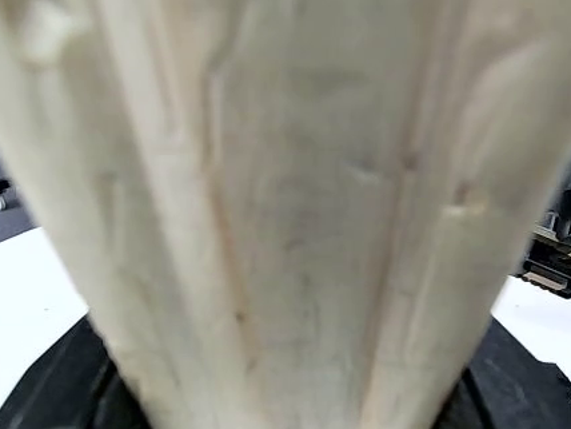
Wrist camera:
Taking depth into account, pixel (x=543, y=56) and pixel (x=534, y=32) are 0.1 inches apart.
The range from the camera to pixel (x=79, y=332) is 2.6 inches.
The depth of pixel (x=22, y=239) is 17.4 inches.
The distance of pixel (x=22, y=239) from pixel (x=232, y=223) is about 19.0 inches.
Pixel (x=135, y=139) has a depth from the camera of 1.7 inches.
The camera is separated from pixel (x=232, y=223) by 1.8 inches.
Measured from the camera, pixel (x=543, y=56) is 1.5 inches away.
